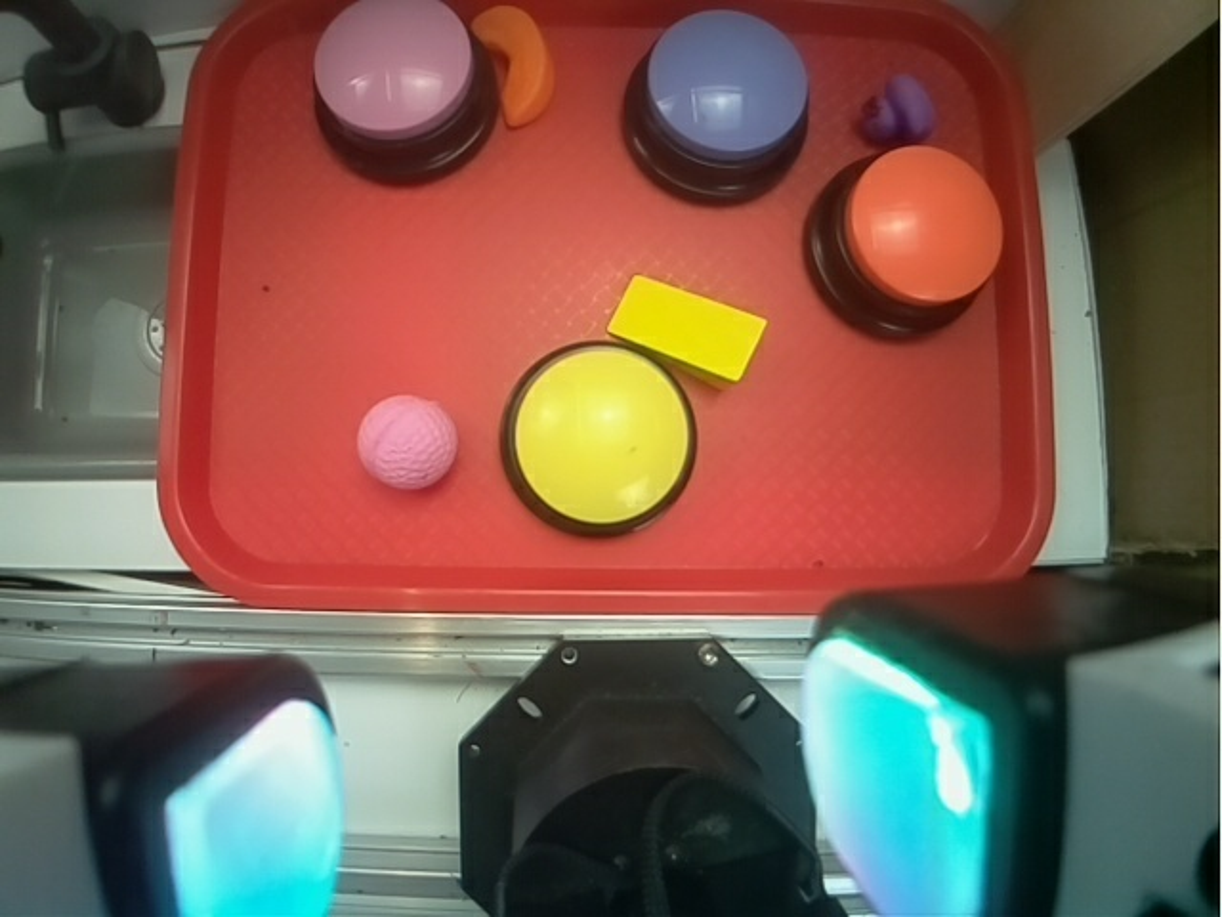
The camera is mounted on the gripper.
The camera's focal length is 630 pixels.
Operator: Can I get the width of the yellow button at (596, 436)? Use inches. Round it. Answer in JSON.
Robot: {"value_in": 3}
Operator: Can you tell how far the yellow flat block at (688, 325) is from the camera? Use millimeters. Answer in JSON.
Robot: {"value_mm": 282}
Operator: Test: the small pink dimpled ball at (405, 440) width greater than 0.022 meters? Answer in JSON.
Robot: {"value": true}
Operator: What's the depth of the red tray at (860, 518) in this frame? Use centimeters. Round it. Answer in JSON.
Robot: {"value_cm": 29}
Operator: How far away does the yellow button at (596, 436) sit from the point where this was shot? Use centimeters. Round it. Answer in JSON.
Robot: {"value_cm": 26}
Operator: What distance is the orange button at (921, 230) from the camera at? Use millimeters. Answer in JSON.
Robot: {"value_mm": 264}
